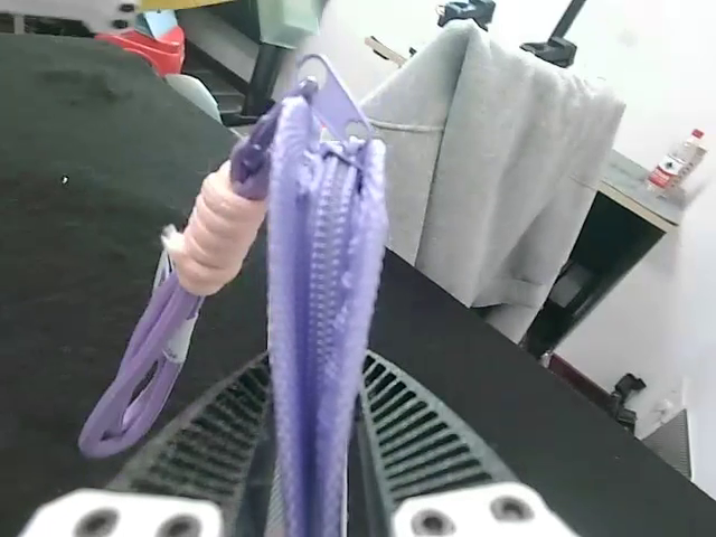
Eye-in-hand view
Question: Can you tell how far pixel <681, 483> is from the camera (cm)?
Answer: 45.6 centimetres

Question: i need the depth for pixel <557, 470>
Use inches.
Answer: 16.3 inches

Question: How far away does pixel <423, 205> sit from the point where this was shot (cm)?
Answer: 57.4 centimetres

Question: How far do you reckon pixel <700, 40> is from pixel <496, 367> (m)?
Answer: 1.326 metres

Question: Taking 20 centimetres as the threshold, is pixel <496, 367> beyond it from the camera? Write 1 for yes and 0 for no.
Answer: 1

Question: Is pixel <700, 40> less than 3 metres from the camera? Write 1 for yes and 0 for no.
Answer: 1

